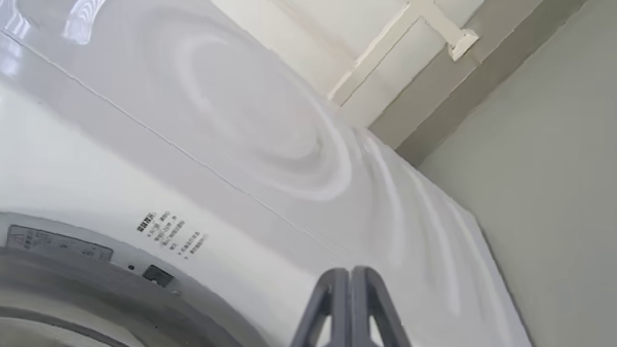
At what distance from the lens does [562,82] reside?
35.34 inches

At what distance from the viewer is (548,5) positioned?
999 millimetres

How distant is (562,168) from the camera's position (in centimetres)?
76.8

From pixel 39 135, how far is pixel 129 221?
79mm

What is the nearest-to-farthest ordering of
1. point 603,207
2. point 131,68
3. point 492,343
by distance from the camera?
point 131,68
point 492,343
point 603,207

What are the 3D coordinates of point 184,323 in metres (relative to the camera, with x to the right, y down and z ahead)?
(-0.090, 0.108, 0.365)

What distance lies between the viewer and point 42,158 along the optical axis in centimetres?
33.3

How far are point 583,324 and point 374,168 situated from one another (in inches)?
12.23

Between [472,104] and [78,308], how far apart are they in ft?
3.059

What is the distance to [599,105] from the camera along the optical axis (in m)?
0.779

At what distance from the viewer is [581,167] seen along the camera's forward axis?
735 mm

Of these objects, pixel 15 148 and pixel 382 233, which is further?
pixel 382 233

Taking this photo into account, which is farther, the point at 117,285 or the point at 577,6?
the point at 577,6

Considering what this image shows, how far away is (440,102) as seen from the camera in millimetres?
1104

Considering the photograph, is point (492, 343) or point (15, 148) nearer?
point (15, 148)

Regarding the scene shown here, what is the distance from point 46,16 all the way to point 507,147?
0.770 m

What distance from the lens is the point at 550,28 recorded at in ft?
3.341

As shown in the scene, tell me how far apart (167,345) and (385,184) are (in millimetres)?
333

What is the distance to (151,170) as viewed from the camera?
1.159ft

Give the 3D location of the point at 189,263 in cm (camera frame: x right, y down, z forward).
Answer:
(-8.8, 6.6, 37.5)

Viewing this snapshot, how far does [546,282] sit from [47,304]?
0.586 metres

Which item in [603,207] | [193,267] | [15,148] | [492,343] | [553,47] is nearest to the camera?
[15,148]

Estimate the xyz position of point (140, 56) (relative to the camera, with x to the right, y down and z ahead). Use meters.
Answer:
(-0.144, -0.099, 0.445)
